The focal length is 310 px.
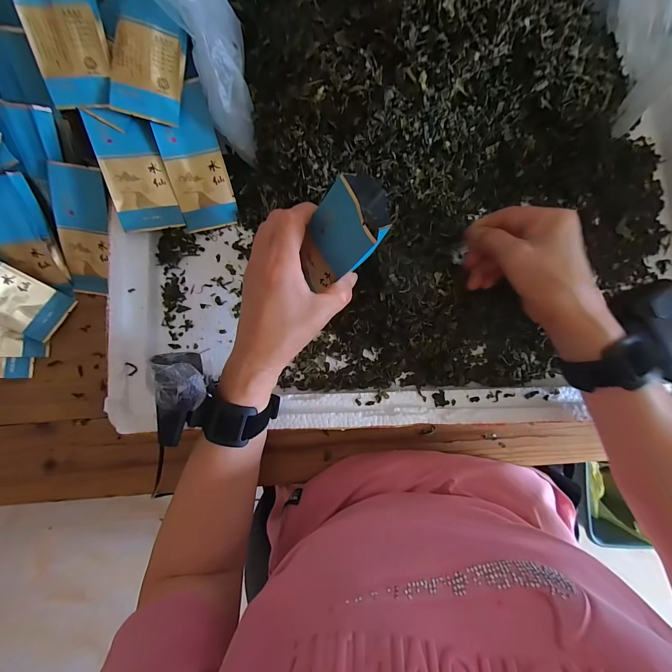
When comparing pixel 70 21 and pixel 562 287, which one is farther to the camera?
pixel 70 21

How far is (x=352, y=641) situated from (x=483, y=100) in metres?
0.391

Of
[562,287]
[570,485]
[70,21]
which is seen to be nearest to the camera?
[562,287]

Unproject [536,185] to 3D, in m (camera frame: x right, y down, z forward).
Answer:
(0.211, -0.158, 0.329)

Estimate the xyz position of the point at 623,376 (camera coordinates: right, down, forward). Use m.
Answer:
(0.205, 0.029, 0.224)

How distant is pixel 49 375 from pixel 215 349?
194mm

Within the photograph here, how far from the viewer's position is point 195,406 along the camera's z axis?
25.0 centimetres

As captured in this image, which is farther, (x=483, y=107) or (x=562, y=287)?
(x=483, y=107)

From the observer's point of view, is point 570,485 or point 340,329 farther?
point 570,485

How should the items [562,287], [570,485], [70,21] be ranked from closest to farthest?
[562,287], [70,21], [570,485]

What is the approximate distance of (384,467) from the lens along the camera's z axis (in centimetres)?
31.2

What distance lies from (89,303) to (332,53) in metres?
0.344

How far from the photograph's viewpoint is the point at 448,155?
29.7 centimetres

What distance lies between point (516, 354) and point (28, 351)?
51.1cm

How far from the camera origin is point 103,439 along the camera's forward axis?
329 mm

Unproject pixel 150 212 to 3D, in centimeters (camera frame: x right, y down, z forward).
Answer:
(-18.2, -12.1, 30.8)

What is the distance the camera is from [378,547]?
193mm

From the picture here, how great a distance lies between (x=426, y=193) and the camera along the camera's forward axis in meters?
0.303

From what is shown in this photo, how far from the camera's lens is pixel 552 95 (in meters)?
0.269

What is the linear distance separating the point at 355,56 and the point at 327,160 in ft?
0.240

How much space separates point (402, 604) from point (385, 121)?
32.6 centimetres

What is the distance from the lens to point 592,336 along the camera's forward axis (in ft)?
0.757

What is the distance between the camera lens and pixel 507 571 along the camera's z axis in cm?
17.7
